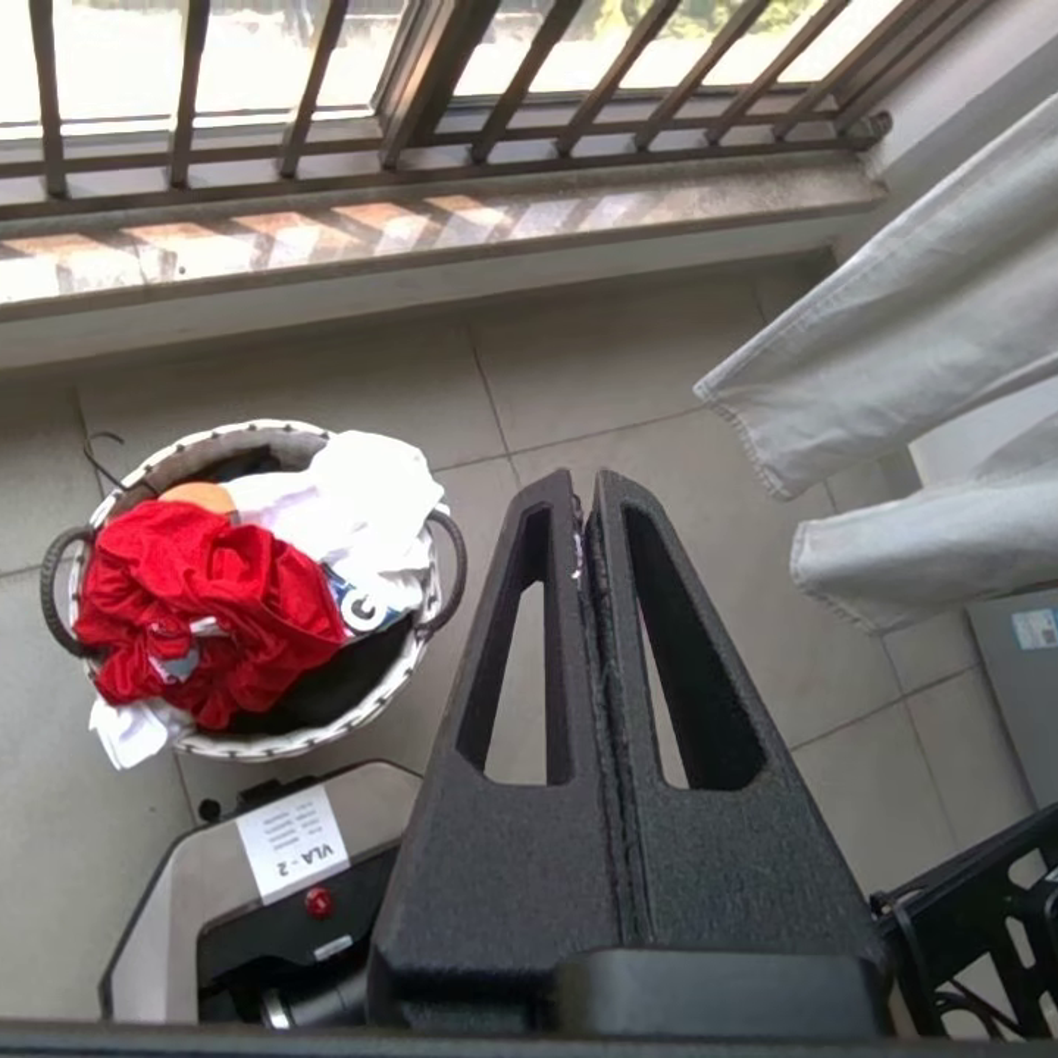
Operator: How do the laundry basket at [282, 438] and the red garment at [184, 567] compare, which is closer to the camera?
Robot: red garment
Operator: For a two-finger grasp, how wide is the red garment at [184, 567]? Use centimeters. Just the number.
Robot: 25.2
